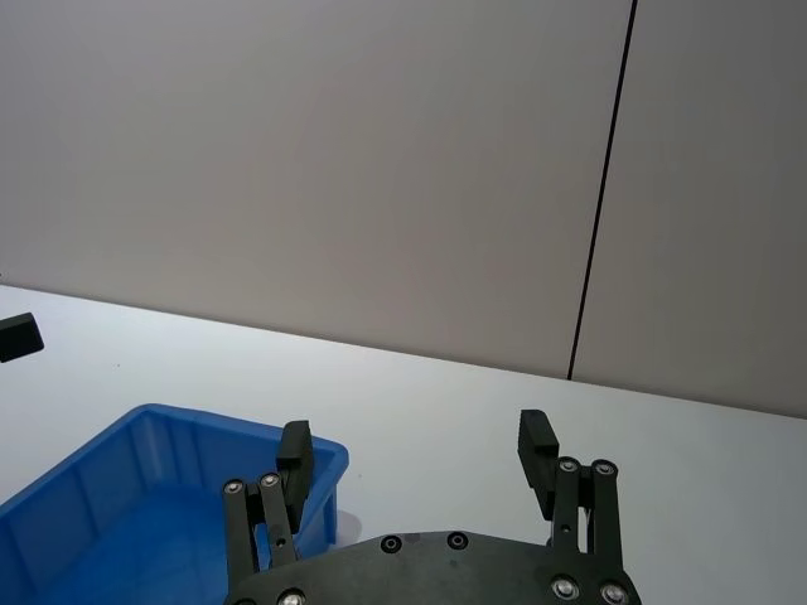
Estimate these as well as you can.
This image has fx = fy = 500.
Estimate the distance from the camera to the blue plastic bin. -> 14.7in
